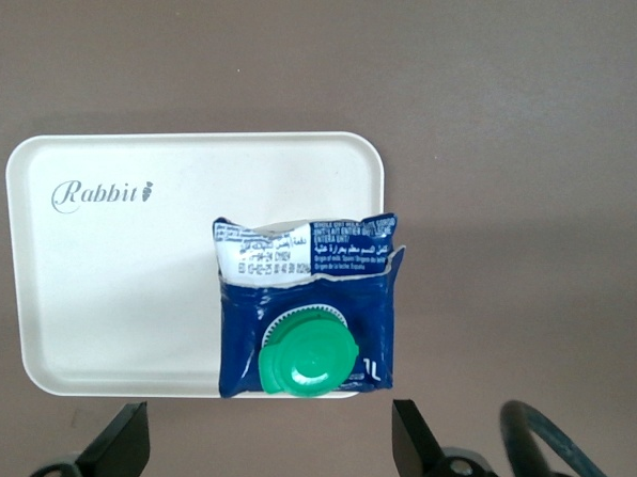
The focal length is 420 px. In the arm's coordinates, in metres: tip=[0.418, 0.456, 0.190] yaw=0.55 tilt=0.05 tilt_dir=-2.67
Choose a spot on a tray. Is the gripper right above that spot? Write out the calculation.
Tray: at (113, 212)
Where the gripper would land: (294, 304)
Offset right in the image ≈ -0.148 m
Offset up in the image ≈ 0.078 m
Image right, in the arm's axes = (cos(yaw), sin(yaw)) = (cos(0.55), sin(0.55)) = (0.853, 0.523)
Image up, in the arm's axes = (-sin(yaw), cos(yaw)) = (-0.523, 0.853)
Move = offset right × image right + offset up × image up = -0.148 × (0.853, 0.523) + 0.078 × (-0.523, 0.853) = (-0.167, -0.011) m
Goal = tip + move = (0.418, 0.456) + (-0.167, -0.011) = (0.251, 0.445) m
Distance to move = √((-0.167)² + (-0.011)²) = 0.167 m
Lined up (within 0.02 m)? 0.167 ≥ 0.02, so no
